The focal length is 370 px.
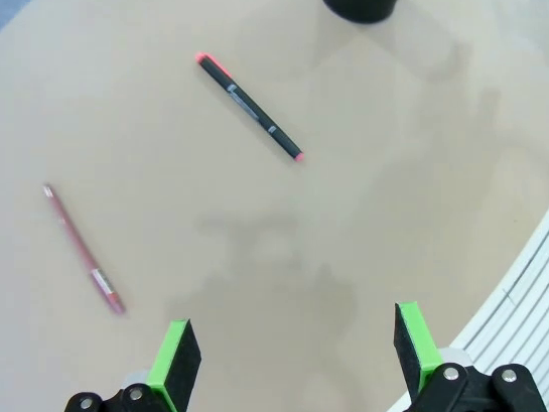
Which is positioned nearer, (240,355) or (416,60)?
(240,355)

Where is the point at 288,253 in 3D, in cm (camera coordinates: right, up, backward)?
(1.2, -4.1, -31.3)

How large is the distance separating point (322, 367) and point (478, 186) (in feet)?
0.764

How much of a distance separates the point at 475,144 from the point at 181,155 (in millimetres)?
289

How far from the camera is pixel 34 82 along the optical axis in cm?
31.8

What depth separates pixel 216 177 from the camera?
12.47 inches

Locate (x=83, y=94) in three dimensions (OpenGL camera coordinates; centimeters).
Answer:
(-19.1, 11.2, -31.9)

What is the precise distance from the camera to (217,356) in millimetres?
301

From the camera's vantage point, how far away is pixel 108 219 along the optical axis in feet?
1.013

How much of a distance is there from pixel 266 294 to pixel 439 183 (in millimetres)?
193

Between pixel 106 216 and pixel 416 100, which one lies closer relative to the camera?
pixel 106 216

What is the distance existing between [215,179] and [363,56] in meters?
0.187

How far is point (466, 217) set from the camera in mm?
324

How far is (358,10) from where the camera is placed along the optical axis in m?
0.319

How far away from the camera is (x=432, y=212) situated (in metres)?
0.323

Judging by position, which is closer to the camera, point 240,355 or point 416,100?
point 240,355

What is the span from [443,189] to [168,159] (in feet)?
0.847

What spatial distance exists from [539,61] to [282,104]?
13.29 inches

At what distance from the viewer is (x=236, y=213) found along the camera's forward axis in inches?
12.38

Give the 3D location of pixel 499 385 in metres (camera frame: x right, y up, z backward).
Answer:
(0.062, -0.049, -0.078)

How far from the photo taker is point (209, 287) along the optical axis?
12.09 inches
